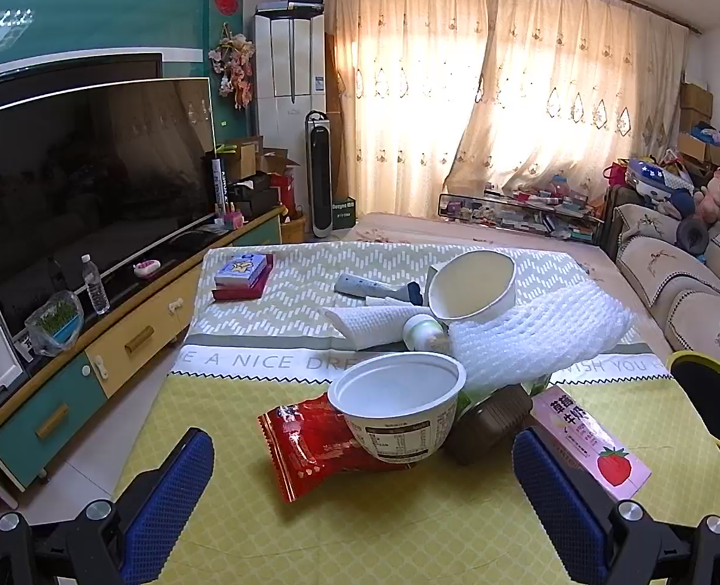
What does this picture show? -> It shows a gripper's two blue-padded jaws in front of a cluttered table in a living room, with a large TV on the left, bright curtains at the back and a sofa on the right.
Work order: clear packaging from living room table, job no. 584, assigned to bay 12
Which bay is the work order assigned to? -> Bay 12
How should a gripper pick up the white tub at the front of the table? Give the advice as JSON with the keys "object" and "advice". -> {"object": "white tub", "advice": "Hold it gently by the rim or sides so the thin wall doesn't crush, and lift it straight up off the red packet."}
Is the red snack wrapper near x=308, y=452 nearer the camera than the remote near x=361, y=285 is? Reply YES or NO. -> YES.
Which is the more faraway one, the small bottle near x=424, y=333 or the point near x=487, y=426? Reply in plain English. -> The small bottle is the farther one.
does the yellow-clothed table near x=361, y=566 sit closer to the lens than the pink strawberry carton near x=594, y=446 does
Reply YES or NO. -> YES.
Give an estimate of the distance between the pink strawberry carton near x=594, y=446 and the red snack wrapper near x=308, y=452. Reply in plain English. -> The distance is about 0.210 m.
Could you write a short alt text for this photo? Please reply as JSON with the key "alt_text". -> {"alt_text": "A robot gripper facing a cloth-covered table with empty tubs, packaging and a pink carton in a living room"}
